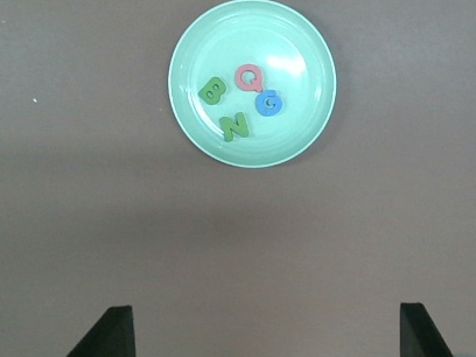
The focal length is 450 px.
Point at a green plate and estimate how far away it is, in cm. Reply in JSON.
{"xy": [296, 53], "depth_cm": 54.8}
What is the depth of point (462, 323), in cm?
59.4
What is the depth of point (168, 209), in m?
0.580
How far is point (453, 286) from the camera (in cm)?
58.8
